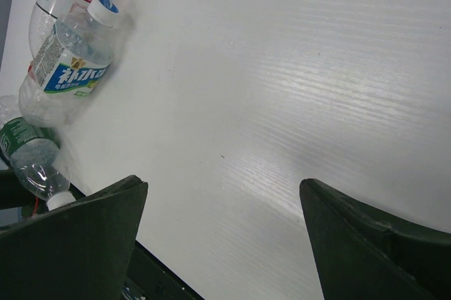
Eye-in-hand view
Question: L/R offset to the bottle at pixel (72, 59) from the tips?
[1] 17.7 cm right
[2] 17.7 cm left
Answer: 2

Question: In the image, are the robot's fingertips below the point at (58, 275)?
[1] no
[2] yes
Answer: 1

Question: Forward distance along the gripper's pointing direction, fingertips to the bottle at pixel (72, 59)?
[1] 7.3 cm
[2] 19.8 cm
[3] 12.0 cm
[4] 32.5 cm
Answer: 2

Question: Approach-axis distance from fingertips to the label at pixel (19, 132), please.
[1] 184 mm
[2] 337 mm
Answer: 1

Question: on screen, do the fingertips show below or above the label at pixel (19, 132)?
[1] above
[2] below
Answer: 2

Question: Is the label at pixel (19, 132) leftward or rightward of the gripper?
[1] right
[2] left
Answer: 2

